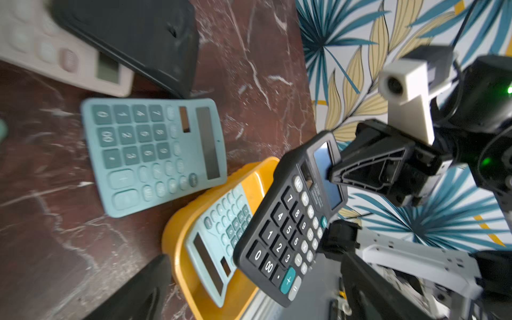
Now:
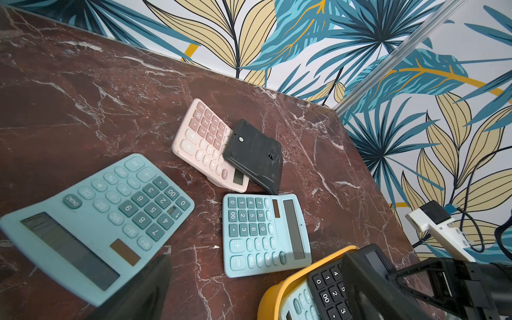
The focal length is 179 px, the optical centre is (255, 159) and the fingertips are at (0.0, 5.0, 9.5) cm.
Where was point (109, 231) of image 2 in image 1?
out of view
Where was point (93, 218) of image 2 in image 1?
out of view
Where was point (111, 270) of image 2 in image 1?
out of view
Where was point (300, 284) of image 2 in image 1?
[213, 202]
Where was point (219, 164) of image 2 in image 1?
[45, 36]
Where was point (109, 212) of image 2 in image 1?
out of view
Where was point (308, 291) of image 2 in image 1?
[222, 205]
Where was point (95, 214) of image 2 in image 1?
out of view
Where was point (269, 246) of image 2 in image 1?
[174, 170]
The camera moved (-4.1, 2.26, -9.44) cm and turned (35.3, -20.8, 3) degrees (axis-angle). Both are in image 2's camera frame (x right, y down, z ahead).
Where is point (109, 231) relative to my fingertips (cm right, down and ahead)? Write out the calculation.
Same point in image 1: out of view, so can't triangulate
Depth by eye ≈ 20.1 cm
Right of the camera ≈ -16.5 cm
Down from the camera ≈ 7.5 cm
From the fingertips = (right, down, depth) − fingertips = (-16.5, 7.5, 20.1) − (0.0, 5.0, 9.5) = (-16.5, 2.5, 10.6) cm
If I closed now, would that point be between the fingertips? no
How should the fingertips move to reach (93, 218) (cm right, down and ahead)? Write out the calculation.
Same point in image 1: out of view, so can't triangulate
Depth by eye ≈ 20.0 cm
Right of the camera ≈ -18.1 cm
Down from the camera ≈ 6.1 cm
From the fingertips = (right, down, depth) − fingertips = (-18.1, 6.1, 20.0) − (0.0, 5.0, 9.5) = (-18.1, 1.1, 10.5) cm
If I closed now, would that point be between the fingertips? no
